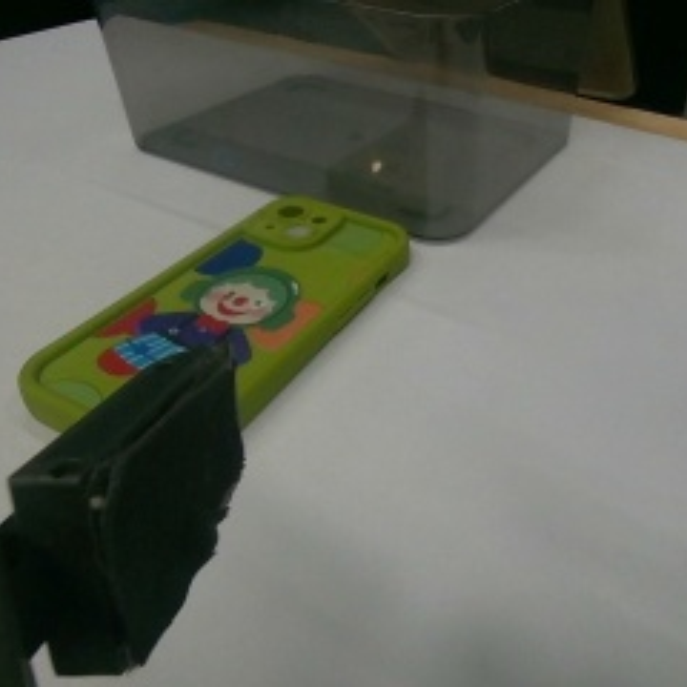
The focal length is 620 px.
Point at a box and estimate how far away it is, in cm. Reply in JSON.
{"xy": [333, 101], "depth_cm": 27.5}
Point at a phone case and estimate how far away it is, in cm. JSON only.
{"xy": [261, 293], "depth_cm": 24.3}
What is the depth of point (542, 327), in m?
0.248
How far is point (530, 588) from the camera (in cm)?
16.4
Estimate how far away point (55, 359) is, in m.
0.211
